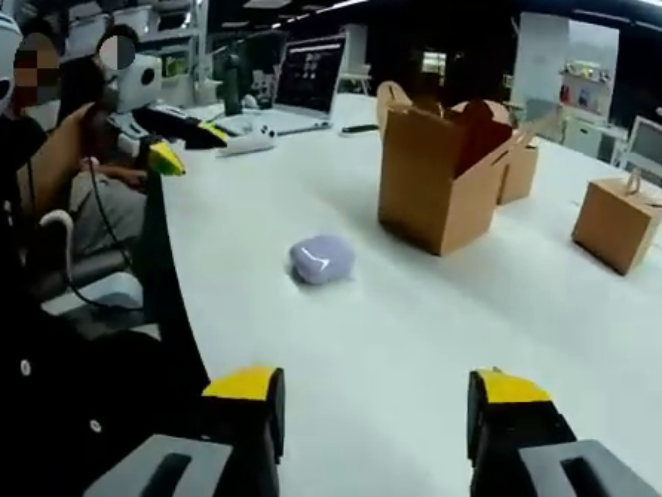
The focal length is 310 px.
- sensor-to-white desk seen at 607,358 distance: 165 mm
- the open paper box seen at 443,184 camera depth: 261 mm
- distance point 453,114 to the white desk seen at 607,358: 301 mm
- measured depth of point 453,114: 316 mm
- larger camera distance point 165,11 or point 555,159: Point 165,11
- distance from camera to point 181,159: 596 mm
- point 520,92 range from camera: 3490 mm
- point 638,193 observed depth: 243 mm
